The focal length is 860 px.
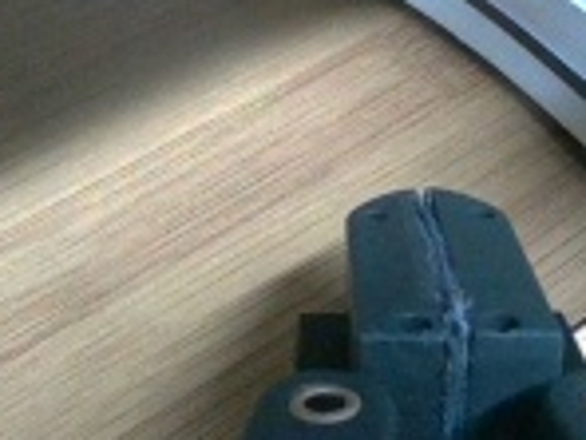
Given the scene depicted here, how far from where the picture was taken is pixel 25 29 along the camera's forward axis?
0.488 ft

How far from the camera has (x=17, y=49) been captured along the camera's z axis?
0.146 metres

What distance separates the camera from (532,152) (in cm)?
12.5

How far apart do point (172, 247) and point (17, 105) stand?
0.128 ft

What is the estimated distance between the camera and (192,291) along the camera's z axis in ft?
0.382

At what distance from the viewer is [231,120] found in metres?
0.134

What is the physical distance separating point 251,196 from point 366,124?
0.070 ft

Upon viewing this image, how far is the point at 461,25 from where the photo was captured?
0.432ft

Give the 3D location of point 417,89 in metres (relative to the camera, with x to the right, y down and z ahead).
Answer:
(0.020, -0.020, 0.134)

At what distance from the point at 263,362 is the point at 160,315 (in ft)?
0.052

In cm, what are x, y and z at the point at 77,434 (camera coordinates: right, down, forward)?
(-2.6, 2.6, 10.6)

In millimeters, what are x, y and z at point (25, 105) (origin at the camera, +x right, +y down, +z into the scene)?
(-42, -18, 139)

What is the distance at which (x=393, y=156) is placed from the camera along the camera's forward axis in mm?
127

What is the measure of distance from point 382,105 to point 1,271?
0.060 metres

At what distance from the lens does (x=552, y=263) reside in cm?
11.3

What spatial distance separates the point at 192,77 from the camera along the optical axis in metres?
0.139
